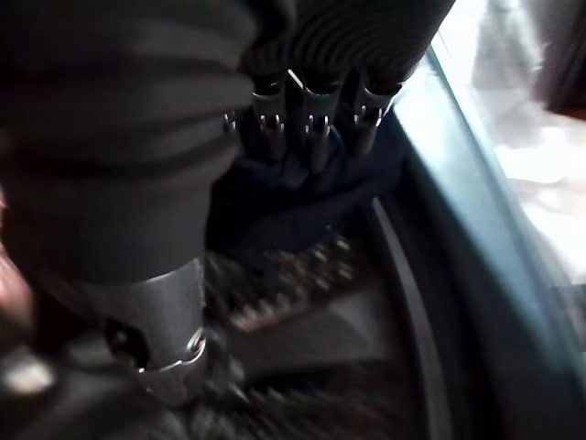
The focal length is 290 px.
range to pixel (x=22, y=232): 63 millimetres.
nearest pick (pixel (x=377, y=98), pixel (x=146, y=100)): Pixel (x=146, y=100).
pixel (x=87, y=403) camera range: 139 millimetres.
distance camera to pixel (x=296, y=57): 78 millimetres.
